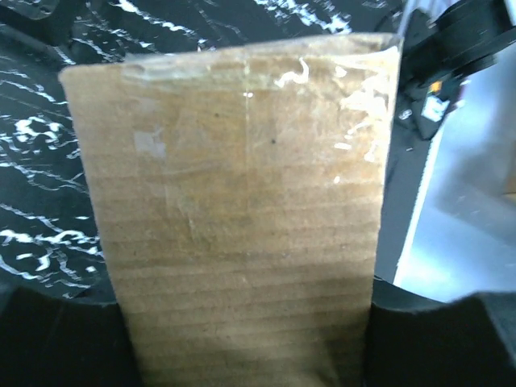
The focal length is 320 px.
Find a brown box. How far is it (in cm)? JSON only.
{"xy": [234, 161], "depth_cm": 5.0}
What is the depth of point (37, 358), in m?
0.039
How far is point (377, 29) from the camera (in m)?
0.498
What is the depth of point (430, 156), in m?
0.508
